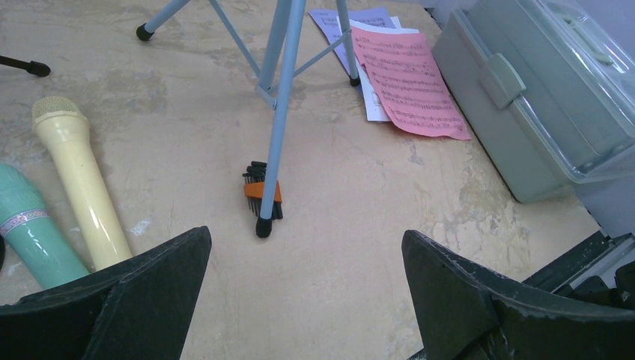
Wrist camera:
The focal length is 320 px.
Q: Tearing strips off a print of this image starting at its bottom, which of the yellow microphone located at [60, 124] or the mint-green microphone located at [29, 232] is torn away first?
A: the mint-green microphone
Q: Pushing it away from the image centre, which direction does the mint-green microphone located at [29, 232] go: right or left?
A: left
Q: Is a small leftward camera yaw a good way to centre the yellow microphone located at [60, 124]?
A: yes
